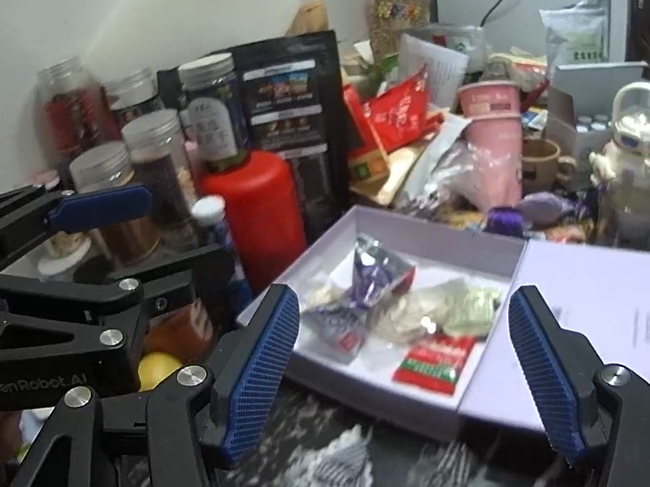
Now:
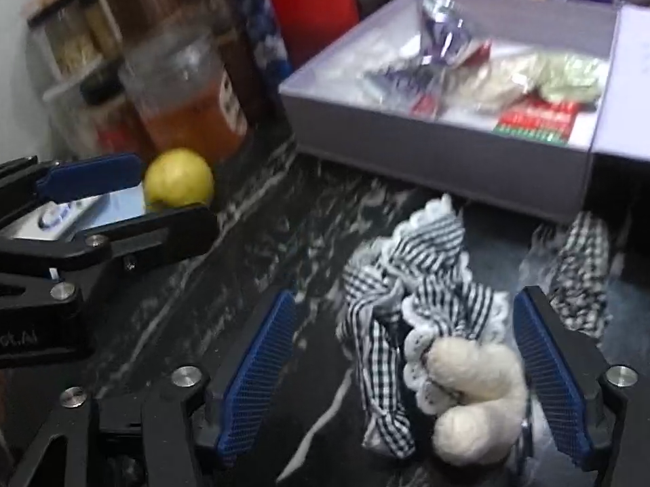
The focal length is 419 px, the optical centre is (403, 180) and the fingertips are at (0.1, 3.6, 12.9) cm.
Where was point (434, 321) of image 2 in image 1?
out of view
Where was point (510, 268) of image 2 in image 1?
[401, 475]
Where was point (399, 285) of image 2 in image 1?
out of view
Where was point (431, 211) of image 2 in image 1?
[344, 440]
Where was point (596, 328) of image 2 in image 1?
out of view
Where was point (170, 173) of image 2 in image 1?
[155, 374]
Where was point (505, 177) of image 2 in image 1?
[403, 411]
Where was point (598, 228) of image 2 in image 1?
[463, 456]
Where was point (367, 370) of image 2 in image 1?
out of view
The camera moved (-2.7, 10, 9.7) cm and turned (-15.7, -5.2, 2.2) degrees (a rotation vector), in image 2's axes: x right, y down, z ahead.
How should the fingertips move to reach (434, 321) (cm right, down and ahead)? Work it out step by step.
Match in image 1: out of view, so can't triangulate
Depth by eye ≈ 15.0 cm
Right of the camera ≈ 1.2 cm
Down from the camera ≈ 5.3 cm
From the fingertips = (right, down, depth) − fingertips = (1.2, 5.3, 15.0) − (0.1, 3.6, 12.9) = (1.1, 1.7, 2.1) cm
Would the fingertips close on that exact spot? no
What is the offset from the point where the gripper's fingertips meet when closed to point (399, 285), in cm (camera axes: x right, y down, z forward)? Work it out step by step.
Match in image 1: out of view, so can't triangulate
Depth by eye ≈ 16.7 cm
Right of the camera = (x − centre x) × depth ÷ focal length = (399 − 403) × 16.7 ÷ 419 = -0.2 cm
Down from the camera = (y − centre y) × depth ÷ focal length = (285 − 180) × 16.7 ÷ 419 = 4.2 cm
From the fingertips = (right, down, depth) − fingertips = (-0.2, 4.2, 16.7) − (0.1, 3.6, 12.9) = (-0.3, 0.6, 3.8) cm
Would the fingertips close on that exact spot? no
